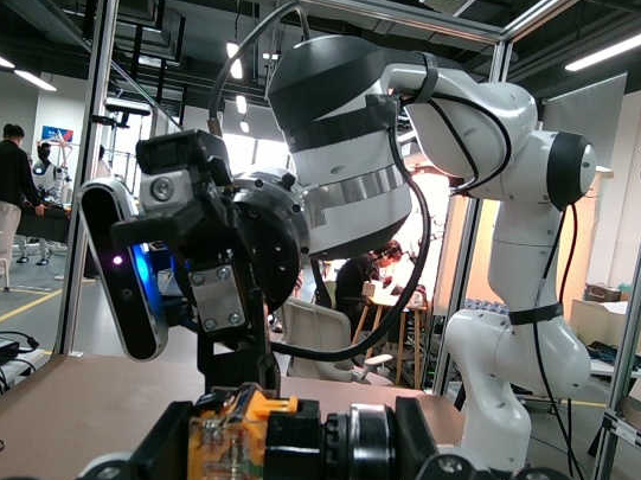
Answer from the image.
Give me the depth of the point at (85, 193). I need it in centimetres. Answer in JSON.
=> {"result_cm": 23.9}
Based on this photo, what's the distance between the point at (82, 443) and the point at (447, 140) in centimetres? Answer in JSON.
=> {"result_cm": 88.4}
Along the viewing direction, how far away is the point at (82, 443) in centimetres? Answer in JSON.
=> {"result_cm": 89.9}
